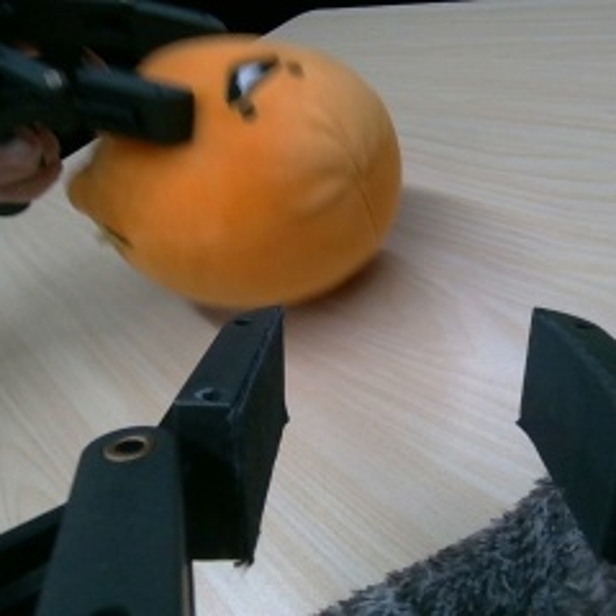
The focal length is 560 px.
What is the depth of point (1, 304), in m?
0.384
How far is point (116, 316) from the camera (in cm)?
32.7
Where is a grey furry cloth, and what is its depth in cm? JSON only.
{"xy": [522, 568], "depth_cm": 12.5}
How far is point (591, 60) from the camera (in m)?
0.372
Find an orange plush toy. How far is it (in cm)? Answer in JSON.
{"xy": [247, 211], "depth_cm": 21.1}
